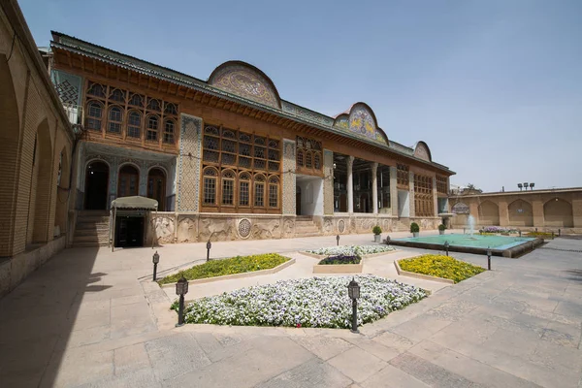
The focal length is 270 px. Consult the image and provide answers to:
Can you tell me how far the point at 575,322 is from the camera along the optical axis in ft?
15.1

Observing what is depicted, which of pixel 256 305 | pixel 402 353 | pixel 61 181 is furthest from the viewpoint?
pixel 61 181

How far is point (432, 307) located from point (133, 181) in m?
17.9

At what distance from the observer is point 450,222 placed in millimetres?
41719

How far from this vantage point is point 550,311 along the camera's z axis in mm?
5078

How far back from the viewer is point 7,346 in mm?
3516

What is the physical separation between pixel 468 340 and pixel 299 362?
8.36 feet

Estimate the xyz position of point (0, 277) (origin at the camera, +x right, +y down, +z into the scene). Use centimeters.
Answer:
(-598, 173, 546)

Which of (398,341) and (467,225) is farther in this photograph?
(467,225)

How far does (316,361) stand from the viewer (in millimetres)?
3324

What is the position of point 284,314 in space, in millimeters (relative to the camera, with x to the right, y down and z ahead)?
(-108, 2072, 4551)

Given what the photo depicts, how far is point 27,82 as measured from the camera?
20.6ft

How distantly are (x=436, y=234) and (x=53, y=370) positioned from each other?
3007 cm

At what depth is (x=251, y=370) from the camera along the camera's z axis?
3.11 metres

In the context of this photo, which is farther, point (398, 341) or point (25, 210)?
point (25, 210)

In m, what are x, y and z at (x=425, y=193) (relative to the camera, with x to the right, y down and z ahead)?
(18.26, -0.07, 36.06)

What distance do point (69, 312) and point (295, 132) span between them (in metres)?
19.0

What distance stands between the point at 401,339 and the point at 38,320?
229 inches

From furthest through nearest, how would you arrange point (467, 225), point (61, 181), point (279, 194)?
point (467, 225) > point (279, 194) > point (61, 181)

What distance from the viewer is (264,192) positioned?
64.3 feet

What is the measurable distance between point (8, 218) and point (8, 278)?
135 cm

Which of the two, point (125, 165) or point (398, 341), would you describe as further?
point (125, 165)

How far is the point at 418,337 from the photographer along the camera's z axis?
401cm
